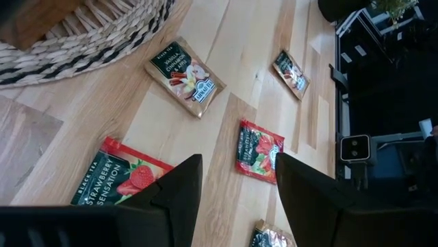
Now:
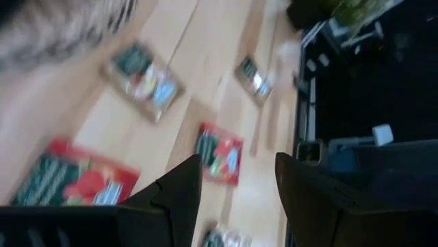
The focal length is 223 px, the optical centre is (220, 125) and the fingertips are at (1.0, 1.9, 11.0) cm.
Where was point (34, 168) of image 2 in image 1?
[90, 166]
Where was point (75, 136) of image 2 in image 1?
[125, 135]
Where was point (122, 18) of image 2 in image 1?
[161, 16]
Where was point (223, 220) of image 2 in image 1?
[269, 218]
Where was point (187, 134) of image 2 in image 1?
[228, 132]
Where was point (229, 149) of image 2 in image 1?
[271, 146]
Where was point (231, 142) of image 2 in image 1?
[272, 138]
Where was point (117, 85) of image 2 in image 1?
[160, 82]
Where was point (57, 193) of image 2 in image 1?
[111, 191]
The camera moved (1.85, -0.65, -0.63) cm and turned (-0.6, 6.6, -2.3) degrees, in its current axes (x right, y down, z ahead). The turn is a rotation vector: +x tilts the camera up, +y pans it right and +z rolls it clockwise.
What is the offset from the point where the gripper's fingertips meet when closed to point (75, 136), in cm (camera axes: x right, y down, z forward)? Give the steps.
Same point in image 1: (125, 135)
Lens distortion: small
With the camera's turn undone = (125, 135) rotated by (0.6, -6.6, 2.3) degrees = (93, 129)
Disparity in x = 93 - 75 = 18 px
Pixels from centre = 93 - 220 = -127 px
Depth = (focal length * move right - pixels from centre * move ahead) / disparity = (223 * 1.85 - (-127) * (-0.63)) / 18 = (412.55 - 80.01) / 18 = 332.54 / 18 = 18.5 cm
Right of the camera: about -12.2 cm
Down from the camera: about 0.9 cm
Offset = (right, down, depth) - fingertips = (-12.2, 0.9, 18.5) - (1.0, 1.9, 11.0) = (-13.2, -1.0, 7.5) cm
Between the fingers? no
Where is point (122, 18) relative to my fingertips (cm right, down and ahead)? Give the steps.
Same point in image 1: (161, 16)
Lens distortion: small
With the camera's turn undone = (161, 16) rotated by (0.6, -6.6, 2.3) degrees = (137, 6)
Disparity in x = 137 - 122 = 15 px
Pixels from centre = 137 - 220 = -83 px
Depth = (focal length * move right - pixels from centre * move ahead) / disparity = (223 * 1.85 - (-83) * (-0.63)) / 15 = (412.55 - 52.29) / 15 = 360.26 / 15 = 24.0 cm
Right of the camera: about -10.7 cm
Down from the camera: about -11.7 cm
Offset = (right, down, depth) - fingertips = (-10.7, -11.7, 24.0) - (1.0, 1.9, 11.0) = (-11.7, -13.6, 13.0) cm
Between the fingers? no
